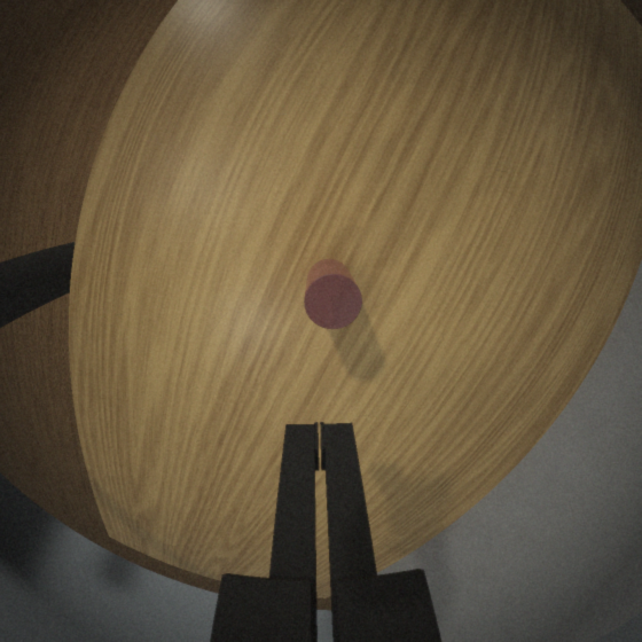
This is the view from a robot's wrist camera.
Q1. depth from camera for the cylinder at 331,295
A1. About 15.6 centimeters from the camera.

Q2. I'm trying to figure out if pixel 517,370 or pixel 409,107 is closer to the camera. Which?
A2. Looks like pixel 409,107.

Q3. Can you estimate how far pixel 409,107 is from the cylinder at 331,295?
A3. They're about 15.3 centimeters apart.

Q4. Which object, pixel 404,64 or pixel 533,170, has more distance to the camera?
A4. Pixel 533,170 is the more distant one.

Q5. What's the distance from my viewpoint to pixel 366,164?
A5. Depth: 17.7 centimeters.

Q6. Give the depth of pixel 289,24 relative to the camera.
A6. It's roughly 13.1 centimeters from the lens.

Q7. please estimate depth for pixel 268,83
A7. Around 15.2 centimeters.

